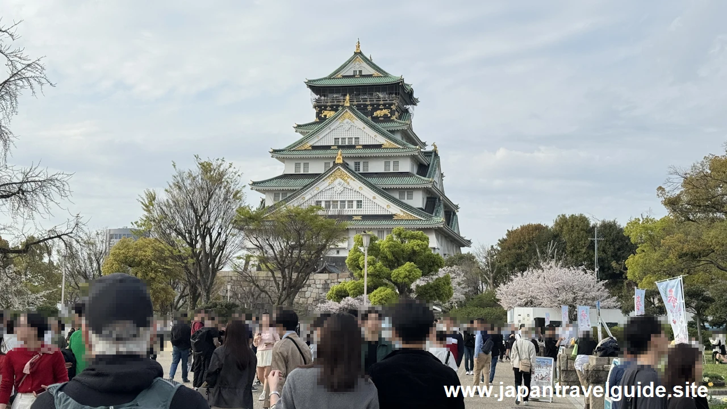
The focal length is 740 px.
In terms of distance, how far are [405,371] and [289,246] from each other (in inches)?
1431

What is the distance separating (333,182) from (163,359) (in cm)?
3736

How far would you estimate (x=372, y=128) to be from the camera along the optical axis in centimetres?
6738

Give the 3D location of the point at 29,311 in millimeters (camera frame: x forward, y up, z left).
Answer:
(6324, -916, 2869)

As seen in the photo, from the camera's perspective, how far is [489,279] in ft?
205

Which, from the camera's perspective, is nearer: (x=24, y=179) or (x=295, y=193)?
(x=24, y=179)

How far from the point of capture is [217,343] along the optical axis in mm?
14992

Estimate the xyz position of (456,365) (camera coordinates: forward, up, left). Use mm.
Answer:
(10094, -2209, -1282)

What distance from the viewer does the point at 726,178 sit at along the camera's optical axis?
26.4 m

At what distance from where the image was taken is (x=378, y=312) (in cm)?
726

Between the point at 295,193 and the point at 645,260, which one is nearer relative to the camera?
the point at 645,260

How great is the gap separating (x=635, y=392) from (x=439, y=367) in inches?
65.3

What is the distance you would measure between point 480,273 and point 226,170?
3280 cm

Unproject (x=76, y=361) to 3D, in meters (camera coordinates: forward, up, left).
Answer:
(7.70, -1.64, 3.00)

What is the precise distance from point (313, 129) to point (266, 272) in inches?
870

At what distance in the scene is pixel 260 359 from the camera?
9750 mm

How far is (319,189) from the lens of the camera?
63.4 m

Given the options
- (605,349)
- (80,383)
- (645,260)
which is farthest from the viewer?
(645,260)

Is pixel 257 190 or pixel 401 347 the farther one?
pixel 257 190

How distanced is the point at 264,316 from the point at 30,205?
12.2 m

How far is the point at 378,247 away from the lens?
41.7m

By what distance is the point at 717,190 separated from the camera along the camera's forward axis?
27.5m

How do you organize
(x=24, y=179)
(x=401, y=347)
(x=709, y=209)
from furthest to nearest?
(x=709, y=209), (x=24, y=179), (x=401, y=347)
